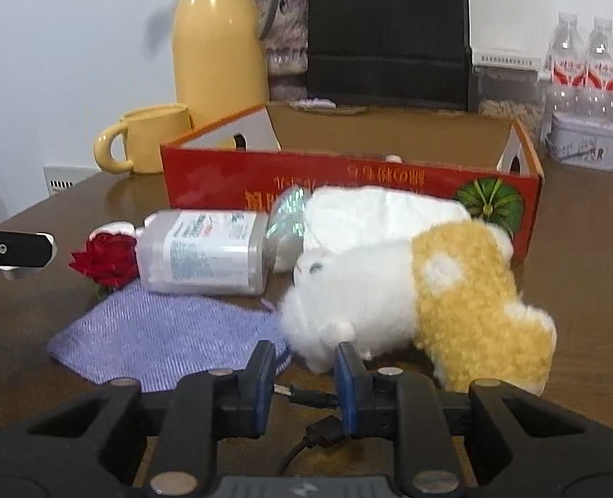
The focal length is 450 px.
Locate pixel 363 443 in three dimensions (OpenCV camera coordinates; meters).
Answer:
(0.026, 0.087, 0.187)

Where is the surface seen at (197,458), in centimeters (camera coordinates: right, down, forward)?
(-1.7, 3.2, 6.2)

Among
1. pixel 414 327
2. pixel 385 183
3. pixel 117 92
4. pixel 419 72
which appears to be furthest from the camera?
pixel 117 92

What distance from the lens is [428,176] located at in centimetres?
31.4

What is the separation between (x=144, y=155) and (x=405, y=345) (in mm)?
455

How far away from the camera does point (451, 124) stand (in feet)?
1.631

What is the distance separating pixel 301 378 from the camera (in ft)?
0.740

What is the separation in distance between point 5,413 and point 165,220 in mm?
170

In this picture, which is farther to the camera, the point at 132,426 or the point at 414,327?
the point at 414,327

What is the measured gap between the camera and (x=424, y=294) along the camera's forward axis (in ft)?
0.650

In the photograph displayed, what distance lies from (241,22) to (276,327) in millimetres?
474

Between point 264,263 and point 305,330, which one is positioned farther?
point 264,263

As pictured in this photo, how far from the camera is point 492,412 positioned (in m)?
0.076

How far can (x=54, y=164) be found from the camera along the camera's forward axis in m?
1.221

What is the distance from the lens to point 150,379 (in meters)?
0.218

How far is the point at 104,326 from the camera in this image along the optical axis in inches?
10.21

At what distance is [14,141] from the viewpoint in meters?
1.276

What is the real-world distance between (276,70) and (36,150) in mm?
993

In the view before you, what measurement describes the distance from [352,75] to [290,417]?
0.583 meters

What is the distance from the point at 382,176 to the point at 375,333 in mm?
158

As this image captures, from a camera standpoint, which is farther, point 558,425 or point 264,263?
point 264,263

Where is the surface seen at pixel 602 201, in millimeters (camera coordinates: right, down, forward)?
(339, -53, 430)

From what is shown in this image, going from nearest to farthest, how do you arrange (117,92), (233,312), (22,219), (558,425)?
(558,425) < (233,312) < (22,219) < (117,92)
